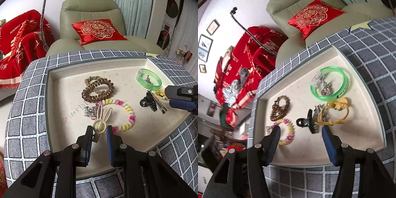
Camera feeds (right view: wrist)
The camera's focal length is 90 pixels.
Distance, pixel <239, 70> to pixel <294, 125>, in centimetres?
The distance is about 171.4 cm.
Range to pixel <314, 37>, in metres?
I'd say 0.516 m.
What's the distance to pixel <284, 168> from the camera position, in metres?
0.166 m from the camera.
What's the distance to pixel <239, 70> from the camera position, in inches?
Roughly 56.1 in.
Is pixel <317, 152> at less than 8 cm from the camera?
No
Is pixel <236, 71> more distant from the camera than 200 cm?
No
